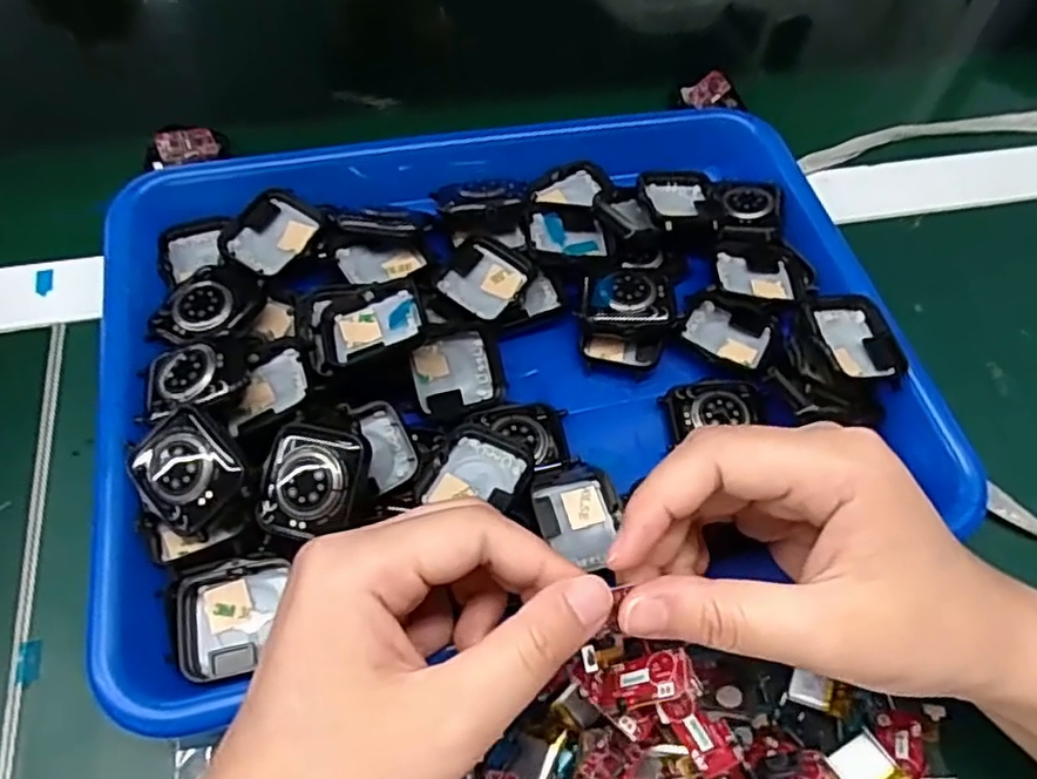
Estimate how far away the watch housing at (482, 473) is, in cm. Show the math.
Endpoints: (434, 470), (517, 504)
Physical size: about 3.5 cm
Size in pixels = sqrt((517 - 434)^2 + (504 - 470)^2) = 90 px
Focal length: about 730 px
Depth = focal length * physical size / size in pixels = 730 * 3.5 / 90 = 28.4 cm
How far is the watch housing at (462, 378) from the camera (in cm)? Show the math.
Endpoints: (410, 372), (502, 372)
Physical size: about 3.8 cm
Size in pixels = 502 - 410 = 92 px
Depth = focal length * physical size / size in pixels = 730 * 3.8 / 92 = 30.2 cm
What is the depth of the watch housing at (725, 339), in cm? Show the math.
Endpoints: (686, 319), (768, 347)
Physical size: about 3.9 cm
Size in pixels = sqrt((768 - 686)^2 + (347 - 319)^2) = 87 px
Depth = focal length * physical size / size in pixels = 730 * 3.9 / 87 = 32.7 cm
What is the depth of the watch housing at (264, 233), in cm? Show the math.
Endpoints: (238, 263), (300, 201)
Physical size: about 4.0 cm
Size in pixels = sqrt((300 - 238)^2 + (263 - 201)^2) = 88 px
Depth = focal length * physical size / size in pixels = 730 * 4.0 / 88 = 33.2 cm
